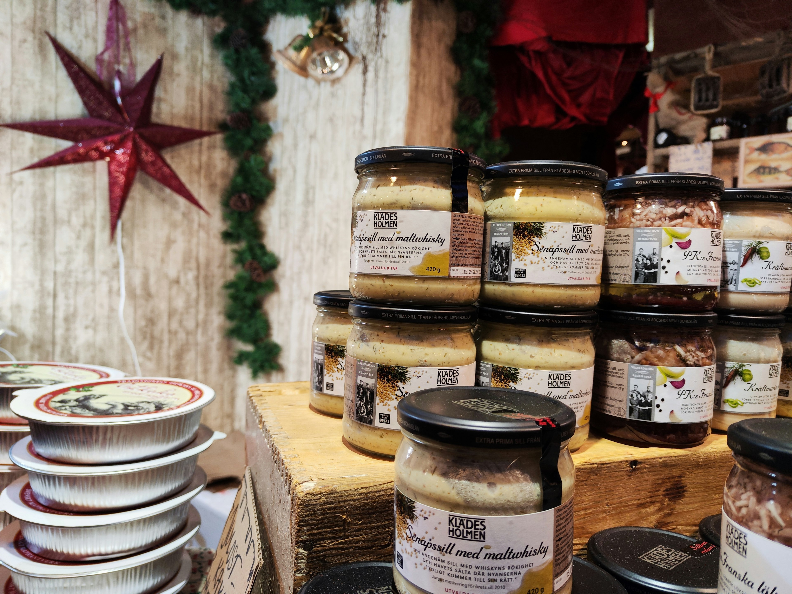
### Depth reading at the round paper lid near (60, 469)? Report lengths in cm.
approximately 45.3 centimeters

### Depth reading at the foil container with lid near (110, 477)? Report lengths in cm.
approximately 47.4 centimeters

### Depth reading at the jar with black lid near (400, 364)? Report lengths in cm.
approximately 40.4 centimeters

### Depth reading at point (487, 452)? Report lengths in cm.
approximately 29.4 centimeters

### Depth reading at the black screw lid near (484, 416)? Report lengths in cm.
approximately 30.6 centimeters

